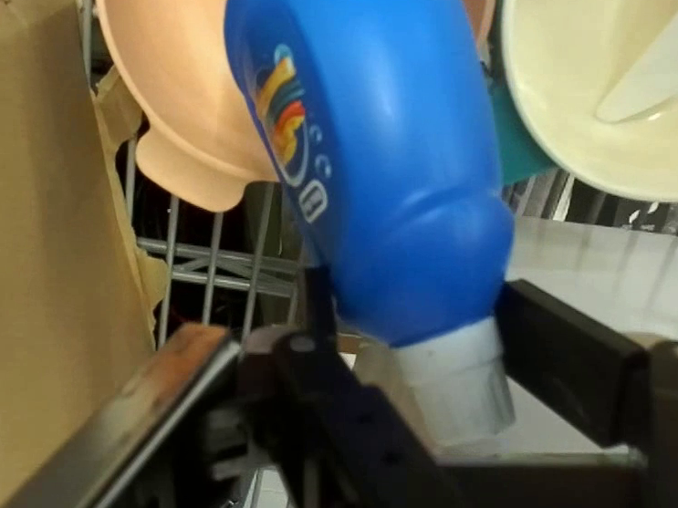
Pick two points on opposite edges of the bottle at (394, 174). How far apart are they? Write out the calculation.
True size ≈ 5.1 cm
Edge pixels: (295, 216), (494, 132)
Apparent size = √((494 - 295)² + (216 - 132)²) = 216 px
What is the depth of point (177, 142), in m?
0.223
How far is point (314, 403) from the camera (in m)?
0.098
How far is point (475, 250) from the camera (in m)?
0.147
